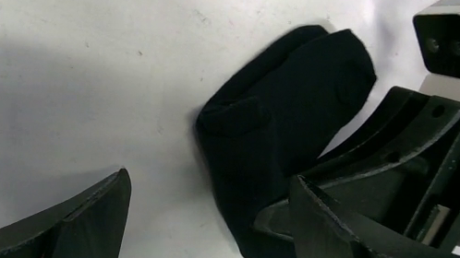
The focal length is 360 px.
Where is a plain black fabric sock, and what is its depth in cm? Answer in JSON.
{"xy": [266, 125], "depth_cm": 17.4}
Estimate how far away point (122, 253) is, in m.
0.170
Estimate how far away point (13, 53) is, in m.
0.122
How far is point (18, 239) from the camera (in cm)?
7.9
